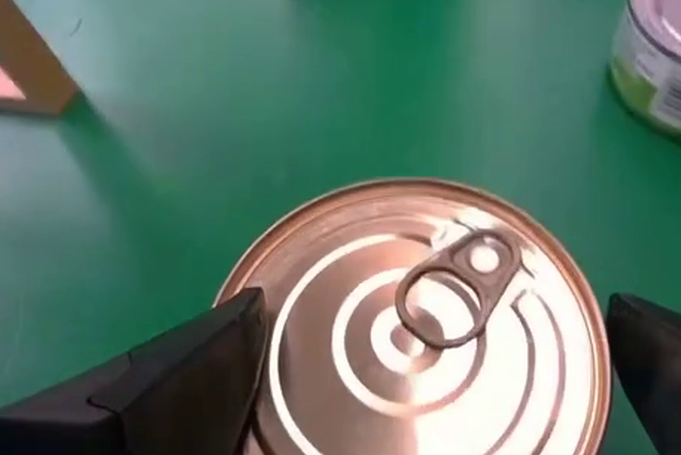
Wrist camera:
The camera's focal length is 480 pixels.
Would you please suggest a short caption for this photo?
Ring-pull can between dark gripper fingers
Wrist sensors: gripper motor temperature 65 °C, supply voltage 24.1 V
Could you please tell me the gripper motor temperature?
65 °C
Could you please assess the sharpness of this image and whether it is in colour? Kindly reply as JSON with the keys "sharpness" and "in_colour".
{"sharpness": "slightly soft", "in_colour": true}
Side offset from my fingertips to the gold tin located at <417, 336> in cm?
The left/right gap between the gripper fingers and the gold tin located at <417, 336> measures 0.6 centimeters to the left.
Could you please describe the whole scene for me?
A shiny, copper-toned can with a ring-pull lid sits between two dark gripper fingers above a green surface. Part of another can with a green and white label and a barcode is visible at the upper right. A brown-edged object with a pinkish patch is partly in view at the upper left.
